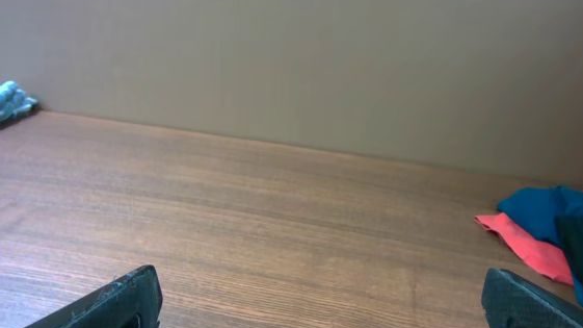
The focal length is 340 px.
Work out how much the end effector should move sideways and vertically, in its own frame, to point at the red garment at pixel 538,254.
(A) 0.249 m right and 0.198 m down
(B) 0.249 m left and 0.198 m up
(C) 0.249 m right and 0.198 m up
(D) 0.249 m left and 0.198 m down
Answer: A
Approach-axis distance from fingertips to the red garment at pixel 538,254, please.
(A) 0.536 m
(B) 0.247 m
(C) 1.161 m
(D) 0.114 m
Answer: B
